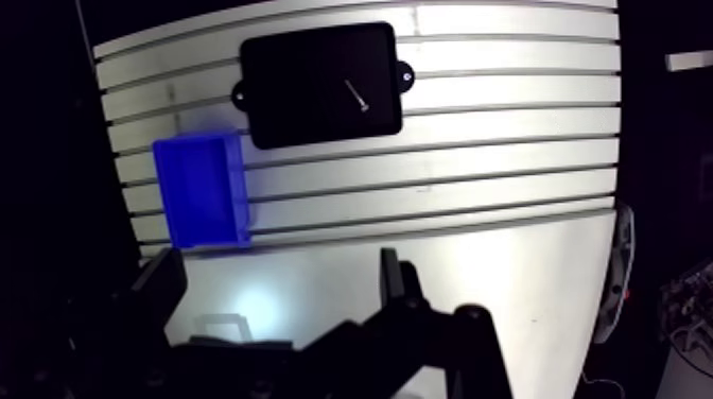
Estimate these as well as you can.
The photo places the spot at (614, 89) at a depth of 51.6 centimeters.
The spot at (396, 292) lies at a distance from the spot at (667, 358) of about 286.4 centimeters.
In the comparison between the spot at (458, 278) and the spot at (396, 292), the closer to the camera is the spot at (396, 292).
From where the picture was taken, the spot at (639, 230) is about 162.9 centimeters away.
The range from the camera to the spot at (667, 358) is 192.0 centimeters.
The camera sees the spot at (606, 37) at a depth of 48.7 centimeters.
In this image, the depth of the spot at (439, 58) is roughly 50.7 centimeters.
